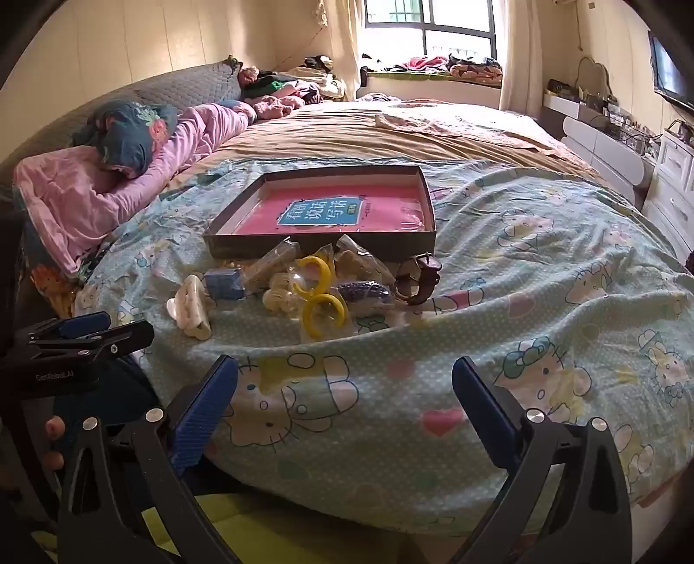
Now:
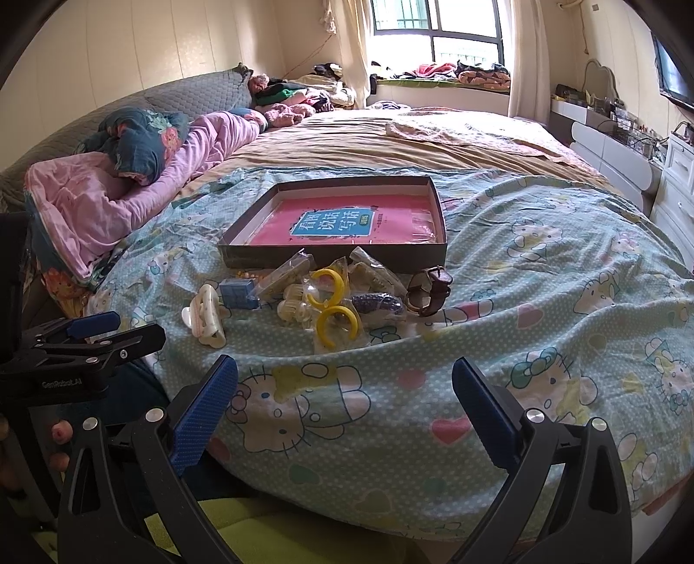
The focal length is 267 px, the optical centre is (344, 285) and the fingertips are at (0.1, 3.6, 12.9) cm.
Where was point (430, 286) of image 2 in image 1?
[419, 274]
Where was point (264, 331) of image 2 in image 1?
[249, 322]
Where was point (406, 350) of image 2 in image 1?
[395, 339]
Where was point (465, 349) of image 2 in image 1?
[455, 337]
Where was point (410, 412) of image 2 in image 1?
[400, 403]
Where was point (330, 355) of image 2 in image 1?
[316, 344]
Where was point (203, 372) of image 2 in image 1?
[190, 366]
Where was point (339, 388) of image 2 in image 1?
[326, 378]
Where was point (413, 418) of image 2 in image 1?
[402, 409]
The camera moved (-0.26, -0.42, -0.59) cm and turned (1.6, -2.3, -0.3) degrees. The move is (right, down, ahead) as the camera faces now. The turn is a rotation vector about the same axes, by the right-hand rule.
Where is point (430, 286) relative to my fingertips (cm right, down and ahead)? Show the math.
Same point in image 1: (419, 274)
Lens distortion: small
Corrected for the turn = (419, 274) rotated by (-1.6, 2.3, 0.3) degrees = (431, 282)
Disparity in y = 282 - 286 = -4 px, too small to triangulate
Depth ≈ 20.8 cm
Right of the camera ≈ 7.0 cm
Down from the camera ≈ 0.1 cm
From the fingertips = (right, down, depth) - fingertips = (7.0, 0.1, 20.8) - (0.1, 3.6, 12.9) = (6.9, -3.5, 7.9) cm
Is that point where the fingertips would close? no
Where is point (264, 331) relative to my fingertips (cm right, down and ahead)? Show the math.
Same point in image 1: (249, 322)
Lens distortion: small
Corrected for the turn = (249, 322) rotated by (-1.6, 2.3, 0.3) degrees = (260, 329)
Disparity in x = 260 - 264 = -4 px, too small to triangulate
Depth ≈ 25.3 cm
Right of the camera ≈ -7.9 cm
Down from the camera ≈ 4.6 cm
From the fingertips = (right, down, depth) - fingertips = (-7.9, 4.6, 25.3) - (0.1, 3.6, 12.9) = (-8.0, 1.0, 12.4) cm
Is that point where the fingertips would close? no
